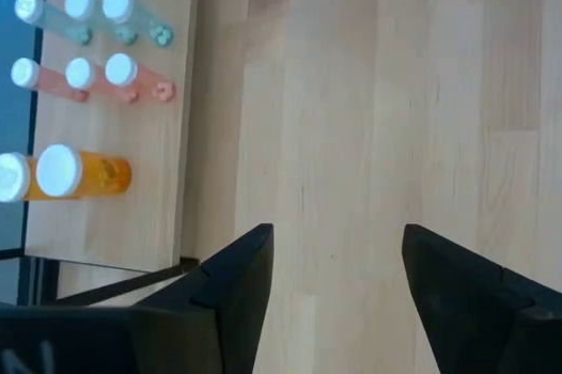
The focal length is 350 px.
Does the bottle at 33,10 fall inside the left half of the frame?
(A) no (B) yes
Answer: B
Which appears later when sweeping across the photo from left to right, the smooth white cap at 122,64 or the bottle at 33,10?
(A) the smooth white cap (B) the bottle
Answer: A
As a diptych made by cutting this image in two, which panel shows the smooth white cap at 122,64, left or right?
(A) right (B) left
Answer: B
